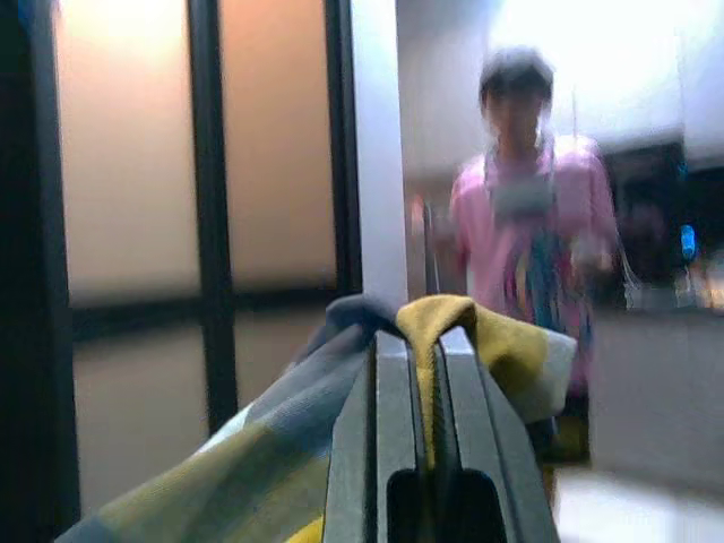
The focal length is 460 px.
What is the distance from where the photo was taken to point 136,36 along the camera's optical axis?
802mm

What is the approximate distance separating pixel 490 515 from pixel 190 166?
0.899 meters

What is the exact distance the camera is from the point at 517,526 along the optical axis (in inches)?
2.44

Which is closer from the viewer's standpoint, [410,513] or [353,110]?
[410,513]

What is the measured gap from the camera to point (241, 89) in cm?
93.3

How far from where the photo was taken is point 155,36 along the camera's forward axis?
32.41 inches

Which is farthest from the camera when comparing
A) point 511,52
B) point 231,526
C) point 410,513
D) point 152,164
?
point 511,52

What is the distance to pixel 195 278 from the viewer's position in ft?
2.873

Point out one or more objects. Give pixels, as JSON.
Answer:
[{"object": "person", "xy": [526, 215]}]

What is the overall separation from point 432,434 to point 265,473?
4.4cm

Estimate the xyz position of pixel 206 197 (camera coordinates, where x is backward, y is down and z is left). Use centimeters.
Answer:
(-88.8, -13.3, 30.4)

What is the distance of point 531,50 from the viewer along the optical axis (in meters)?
1.113

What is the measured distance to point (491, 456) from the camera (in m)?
0.069

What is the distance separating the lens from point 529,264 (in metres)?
1.198

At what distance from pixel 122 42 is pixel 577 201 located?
1040 millimetres

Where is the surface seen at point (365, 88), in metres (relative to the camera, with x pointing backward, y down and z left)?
(-1.212, -0.469, -0.008)

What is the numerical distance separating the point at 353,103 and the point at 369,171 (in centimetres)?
17.5

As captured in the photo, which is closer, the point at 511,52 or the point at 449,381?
the point at 449,381
